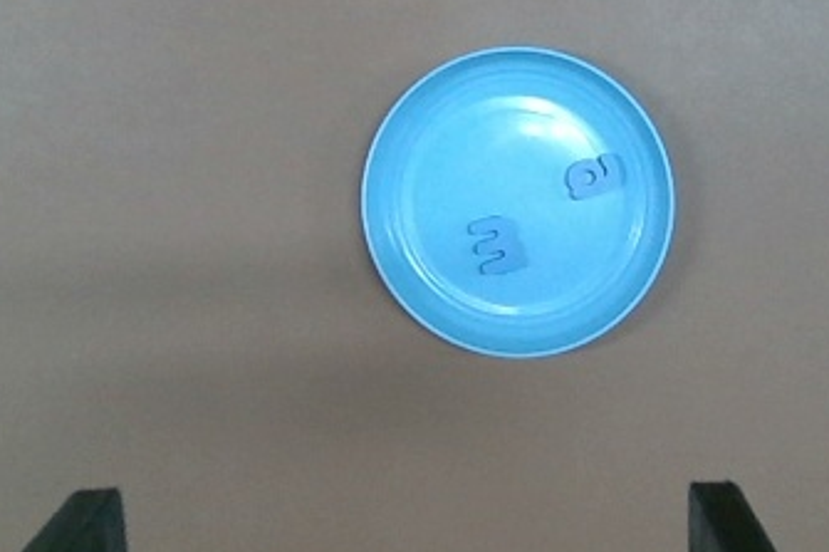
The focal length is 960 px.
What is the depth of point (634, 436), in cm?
62.6
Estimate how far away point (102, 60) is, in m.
0.66
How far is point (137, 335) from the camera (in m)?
0.66
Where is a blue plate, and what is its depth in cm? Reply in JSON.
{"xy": [520, 201], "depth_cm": 62.2}
